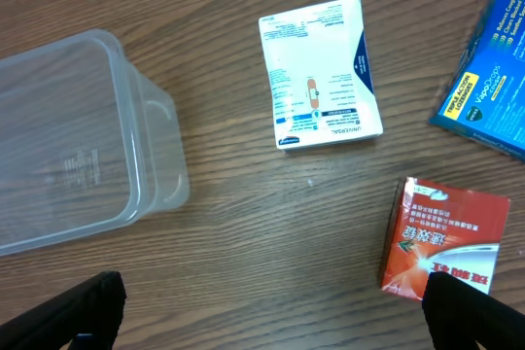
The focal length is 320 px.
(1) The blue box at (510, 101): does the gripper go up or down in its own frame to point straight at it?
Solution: Up.
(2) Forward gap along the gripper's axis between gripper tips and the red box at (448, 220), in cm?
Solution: Approximately 12.1 centimetres.
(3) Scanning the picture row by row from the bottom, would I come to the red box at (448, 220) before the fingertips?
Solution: No.
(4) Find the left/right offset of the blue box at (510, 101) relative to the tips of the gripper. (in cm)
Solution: Right: 17.0 centimetres.
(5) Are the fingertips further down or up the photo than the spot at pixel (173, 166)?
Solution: Down.
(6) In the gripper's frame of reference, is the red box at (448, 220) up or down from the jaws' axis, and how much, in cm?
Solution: Down: 5.3 centimetres.
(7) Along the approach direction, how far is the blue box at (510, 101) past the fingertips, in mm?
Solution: Approximately 152 millimetres.
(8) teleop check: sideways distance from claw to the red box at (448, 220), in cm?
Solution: Right: 12.9 centimetres.
